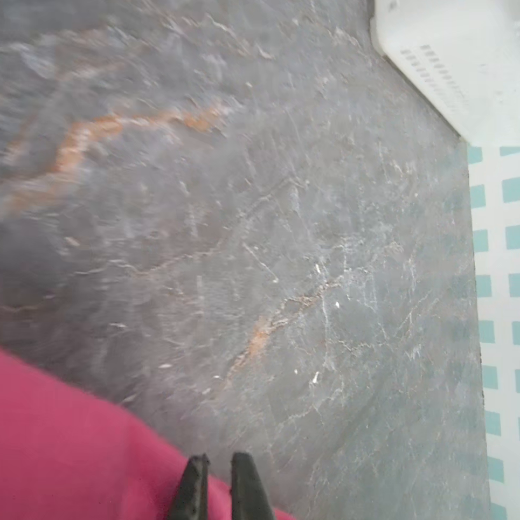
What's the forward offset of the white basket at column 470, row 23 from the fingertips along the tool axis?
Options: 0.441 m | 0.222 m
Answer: 0.222 m
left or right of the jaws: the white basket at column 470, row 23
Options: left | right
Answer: right
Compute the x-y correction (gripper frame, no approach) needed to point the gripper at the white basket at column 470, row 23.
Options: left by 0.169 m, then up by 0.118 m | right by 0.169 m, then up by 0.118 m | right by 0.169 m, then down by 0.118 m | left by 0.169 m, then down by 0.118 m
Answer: right by 0.169 m, then up by 0.118 m
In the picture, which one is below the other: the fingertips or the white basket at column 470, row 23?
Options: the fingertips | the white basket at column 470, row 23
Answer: the fingertips
